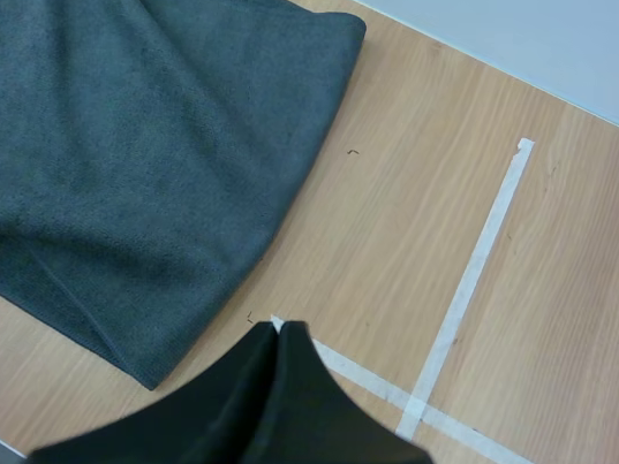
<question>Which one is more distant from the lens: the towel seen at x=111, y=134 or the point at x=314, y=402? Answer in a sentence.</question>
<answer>In terms of distance to the camera, between the towel seen at x=111, y=134 and the point at x=314, y=402 the larger belongs to the towel seen at x=111, y=134.</answer>
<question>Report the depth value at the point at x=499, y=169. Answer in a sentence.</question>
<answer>The distance between the lens and the point at x=499, y=169 is 370mm.</answer>
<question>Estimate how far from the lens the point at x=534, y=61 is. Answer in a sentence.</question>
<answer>The distance from the camera to the point at x=534, y=61 is 388mm.</answer>
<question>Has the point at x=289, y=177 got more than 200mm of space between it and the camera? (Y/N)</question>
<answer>Y.</answer>
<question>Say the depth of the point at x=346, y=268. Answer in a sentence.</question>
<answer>The estimated depth of the point at x=346, y=268 from the camera is 339mm.</answer>
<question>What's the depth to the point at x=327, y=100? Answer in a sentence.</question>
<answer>The point at x=327, y=100 lies at roughly 373mm from the camera.</answer>
